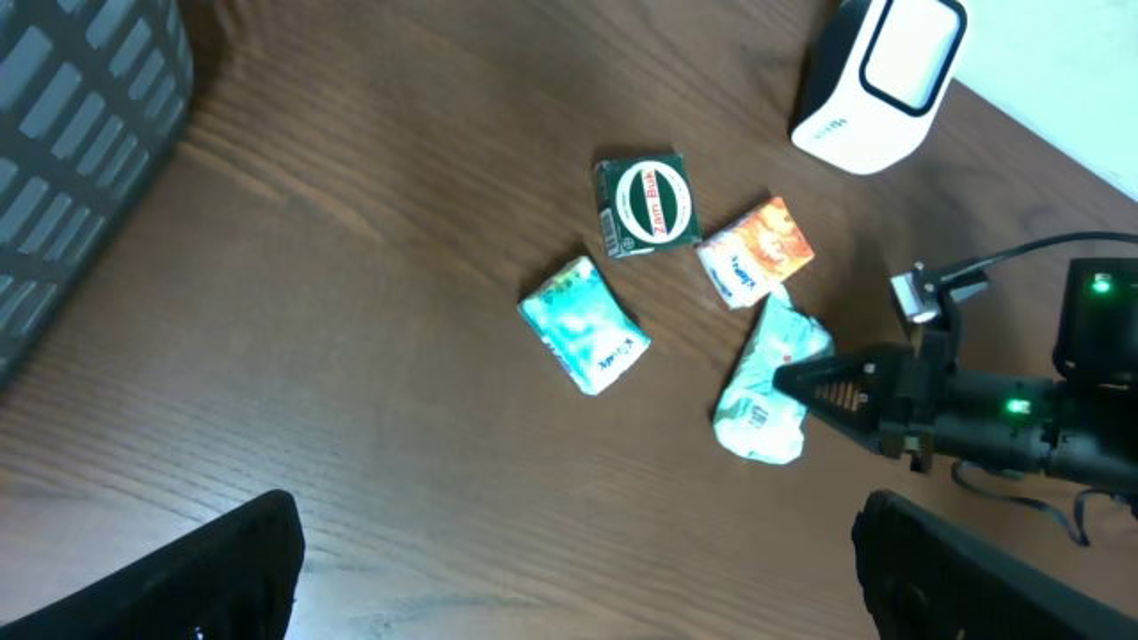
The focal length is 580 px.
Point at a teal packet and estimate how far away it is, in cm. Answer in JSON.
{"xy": [578, 320], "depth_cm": 36.0}
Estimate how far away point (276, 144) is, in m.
0.342
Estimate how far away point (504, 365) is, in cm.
37.6
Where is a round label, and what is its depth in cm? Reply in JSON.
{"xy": [653, 194], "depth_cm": 39.3}
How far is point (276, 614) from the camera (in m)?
0.088
